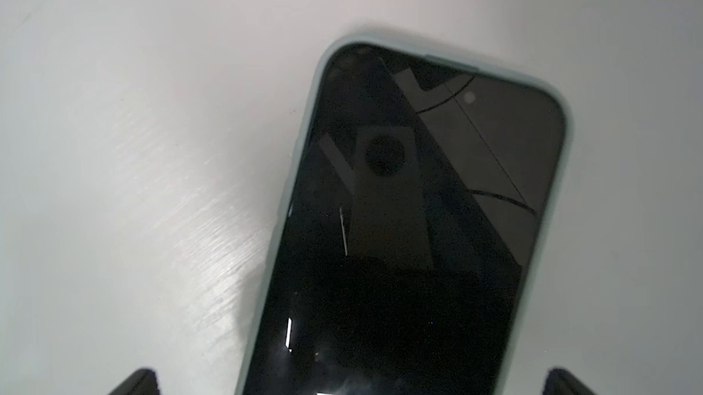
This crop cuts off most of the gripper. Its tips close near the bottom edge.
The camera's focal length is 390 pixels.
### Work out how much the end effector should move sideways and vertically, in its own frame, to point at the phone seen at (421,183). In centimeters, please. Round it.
right by 2 centimeters, up by 3 centimeters

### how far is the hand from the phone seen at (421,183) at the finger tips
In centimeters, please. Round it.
5 centimeters

